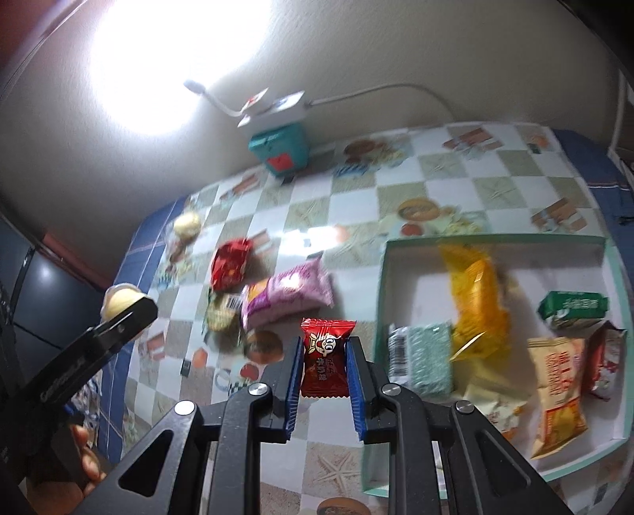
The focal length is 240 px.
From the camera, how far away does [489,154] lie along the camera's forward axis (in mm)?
261

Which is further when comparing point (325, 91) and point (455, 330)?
point (325, 91)

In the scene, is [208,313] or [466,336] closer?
[466,336]

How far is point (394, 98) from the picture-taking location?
0.303m

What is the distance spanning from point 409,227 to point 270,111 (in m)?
0.261

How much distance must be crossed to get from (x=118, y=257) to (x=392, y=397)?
1264 millimetres

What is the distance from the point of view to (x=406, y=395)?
2.73 inches

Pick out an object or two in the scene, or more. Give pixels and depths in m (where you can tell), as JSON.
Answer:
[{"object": "red-and-white packet", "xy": [606, 361]}, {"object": "teal box", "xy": [281, 149], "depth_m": 0.343}, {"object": "cream bun", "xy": [188, 226], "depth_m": 0.401}, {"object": "orange-and-cream bag", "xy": [557, 388]}, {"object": "round yellowish snack", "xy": [222, 317], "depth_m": 0.275}, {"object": "dark green packet", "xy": [575, 309]}]

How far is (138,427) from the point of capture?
26.5 centimetres

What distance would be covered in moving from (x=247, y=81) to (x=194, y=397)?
0.483 m

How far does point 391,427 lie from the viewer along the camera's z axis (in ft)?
0.200

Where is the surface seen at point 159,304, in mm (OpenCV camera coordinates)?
(-295, 46, 373)

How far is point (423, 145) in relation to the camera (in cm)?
31.1

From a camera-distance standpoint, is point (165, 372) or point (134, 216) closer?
point (165, 372)

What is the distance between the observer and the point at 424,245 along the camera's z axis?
0.722 ft

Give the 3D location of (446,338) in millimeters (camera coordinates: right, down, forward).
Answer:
(99, 47, 170)

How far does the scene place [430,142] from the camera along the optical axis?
1.012 feet

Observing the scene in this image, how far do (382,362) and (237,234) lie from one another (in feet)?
0.965
